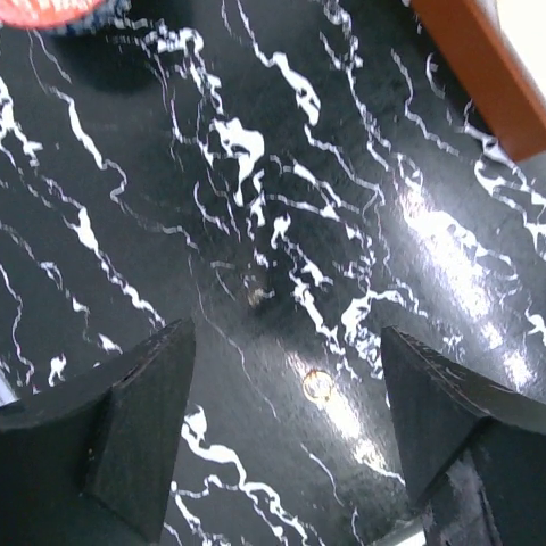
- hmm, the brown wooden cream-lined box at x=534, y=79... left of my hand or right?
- Right.
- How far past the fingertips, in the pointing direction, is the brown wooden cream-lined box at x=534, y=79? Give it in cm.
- Approximately 14.7 cm.
